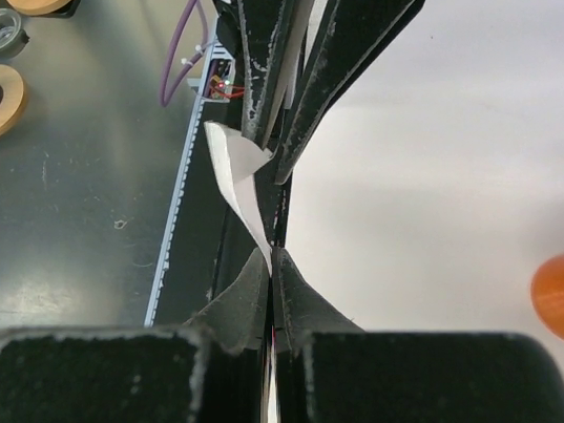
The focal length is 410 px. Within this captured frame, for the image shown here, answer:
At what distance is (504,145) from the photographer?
47.5 cm

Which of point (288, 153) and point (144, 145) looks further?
point (144, 145)

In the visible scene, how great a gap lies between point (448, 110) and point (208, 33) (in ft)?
1.125

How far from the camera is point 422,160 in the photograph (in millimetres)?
479

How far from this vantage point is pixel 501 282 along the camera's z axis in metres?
0.421

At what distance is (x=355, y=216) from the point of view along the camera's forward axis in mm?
463

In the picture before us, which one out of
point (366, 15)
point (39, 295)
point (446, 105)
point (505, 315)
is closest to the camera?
point (366, 15)

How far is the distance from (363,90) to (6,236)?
480 millimetres

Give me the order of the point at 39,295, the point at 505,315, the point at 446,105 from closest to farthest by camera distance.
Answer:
the point at 505,315 → the point at 39,295 → the point at 446,105

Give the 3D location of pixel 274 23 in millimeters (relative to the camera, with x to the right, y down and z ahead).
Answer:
(-2, -48, 103)

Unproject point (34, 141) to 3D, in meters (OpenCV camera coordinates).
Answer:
(-0.333, -0.095, 0.541)

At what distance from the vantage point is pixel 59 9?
0.614 m

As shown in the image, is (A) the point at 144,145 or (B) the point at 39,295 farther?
(A) the point at 144,145

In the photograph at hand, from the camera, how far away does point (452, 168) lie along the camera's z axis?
0.471m

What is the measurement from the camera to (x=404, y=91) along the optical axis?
514 millimetres

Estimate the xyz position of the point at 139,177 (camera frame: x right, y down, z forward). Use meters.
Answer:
(-0.177, -0.042, 0.506)

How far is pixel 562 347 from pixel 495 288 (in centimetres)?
7.8

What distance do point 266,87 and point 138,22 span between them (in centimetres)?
58.0

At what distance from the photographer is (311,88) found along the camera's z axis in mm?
113

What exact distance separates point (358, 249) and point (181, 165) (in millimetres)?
237

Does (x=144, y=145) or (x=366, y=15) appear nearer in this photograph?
(x=366, y=15)

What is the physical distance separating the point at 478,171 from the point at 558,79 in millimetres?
164

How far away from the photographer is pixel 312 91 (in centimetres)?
11.3
